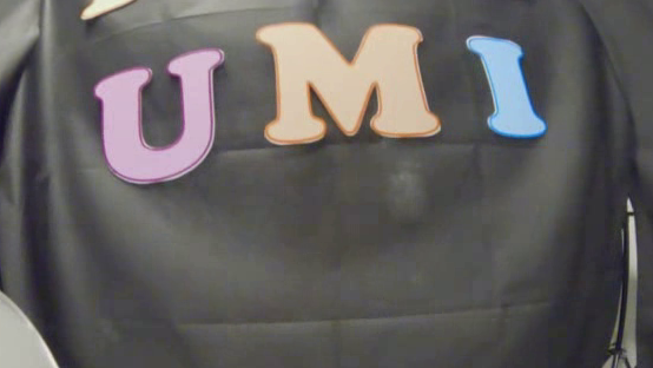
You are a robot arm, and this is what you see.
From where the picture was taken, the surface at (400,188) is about 0.658 meters away.
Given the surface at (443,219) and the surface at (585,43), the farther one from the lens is the surface at (585,43).
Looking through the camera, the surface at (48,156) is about 0.644 meters away.
